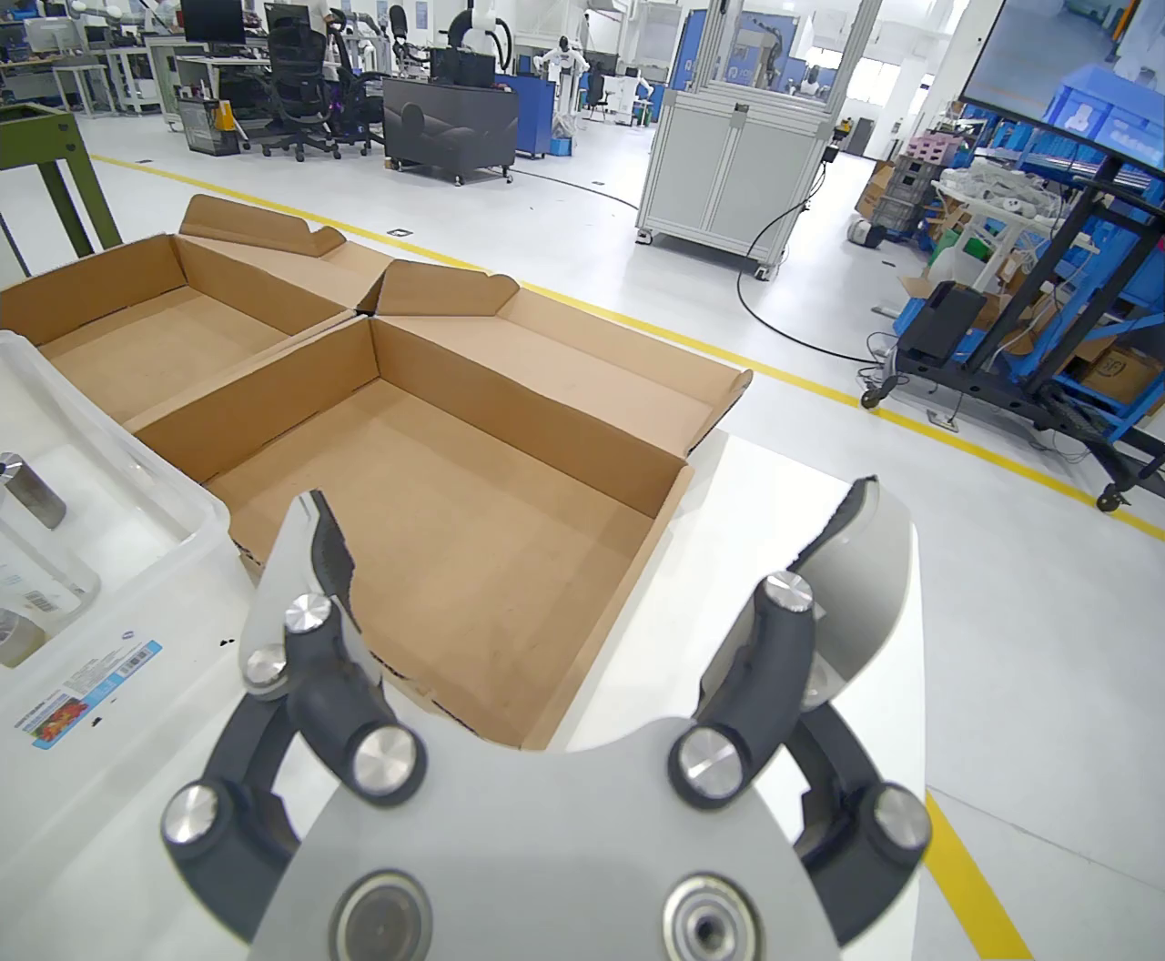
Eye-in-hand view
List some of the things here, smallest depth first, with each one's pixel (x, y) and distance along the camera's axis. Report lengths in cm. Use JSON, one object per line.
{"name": "open cardboard box", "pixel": [500, 467], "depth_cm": 38.1}
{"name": "open cardboard box", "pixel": [137, 327], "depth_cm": 46.0}
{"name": "black computer monitor", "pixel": [221, 22], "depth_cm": 291.0}
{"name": "black office chair", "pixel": [298, 92], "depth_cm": 306.7}
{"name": "black office chair", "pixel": [359, 111], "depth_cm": 348.1}
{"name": "blue cabinet", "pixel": [536, 95], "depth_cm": 384.9}
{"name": "black computer monitor", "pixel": [605, 64], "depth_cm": 671.1}
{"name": "black office chair", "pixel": [595, 98], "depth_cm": 673.2}

